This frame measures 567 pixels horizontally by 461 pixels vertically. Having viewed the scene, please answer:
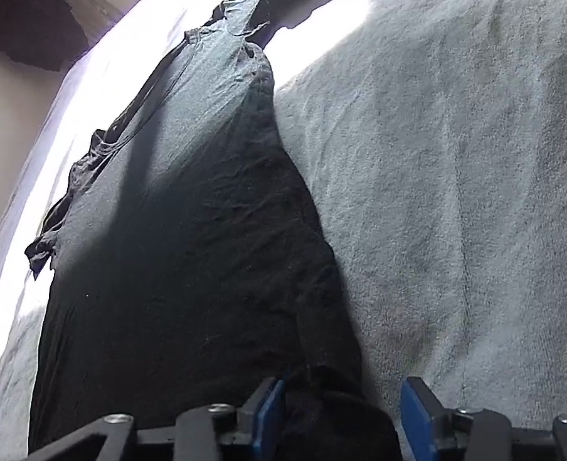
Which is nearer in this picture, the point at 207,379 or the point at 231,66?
the point at 207,379

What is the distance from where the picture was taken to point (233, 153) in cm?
30.3

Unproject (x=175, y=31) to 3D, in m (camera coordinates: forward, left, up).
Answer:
(0.694, 0.179, 0.321)

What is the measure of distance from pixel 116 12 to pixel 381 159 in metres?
2.893

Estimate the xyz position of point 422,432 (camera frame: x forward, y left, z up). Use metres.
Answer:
(0.096, -0.031, -0.046)

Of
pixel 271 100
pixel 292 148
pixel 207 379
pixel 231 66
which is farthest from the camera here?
pixel 231 66

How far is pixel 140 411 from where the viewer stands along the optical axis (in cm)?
24.7

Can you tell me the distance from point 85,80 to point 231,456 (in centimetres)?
154.5

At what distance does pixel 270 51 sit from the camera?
371 millimetres

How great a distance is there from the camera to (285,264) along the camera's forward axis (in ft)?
0.693

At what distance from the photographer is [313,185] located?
23.4cm

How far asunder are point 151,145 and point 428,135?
335mm

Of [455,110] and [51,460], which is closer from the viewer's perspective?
[51,460]

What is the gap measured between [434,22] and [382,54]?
0.035m

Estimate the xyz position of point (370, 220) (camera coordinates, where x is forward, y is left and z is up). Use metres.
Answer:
(0.193, -0.036, 0.004)

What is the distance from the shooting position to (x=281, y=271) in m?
0.211

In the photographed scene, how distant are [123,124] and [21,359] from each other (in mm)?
328

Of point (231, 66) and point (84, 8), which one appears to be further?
point (84, 8)

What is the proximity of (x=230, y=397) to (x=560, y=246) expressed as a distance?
0.148 metres

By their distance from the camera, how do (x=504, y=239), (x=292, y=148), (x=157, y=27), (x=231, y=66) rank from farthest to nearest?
(x=157, y=27)
(x=231, y=66)
(x=292, y=148)
(x=504, y=239)

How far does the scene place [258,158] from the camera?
0.889 feet

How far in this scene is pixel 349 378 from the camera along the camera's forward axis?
5.81 inches

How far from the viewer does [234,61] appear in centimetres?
40.9
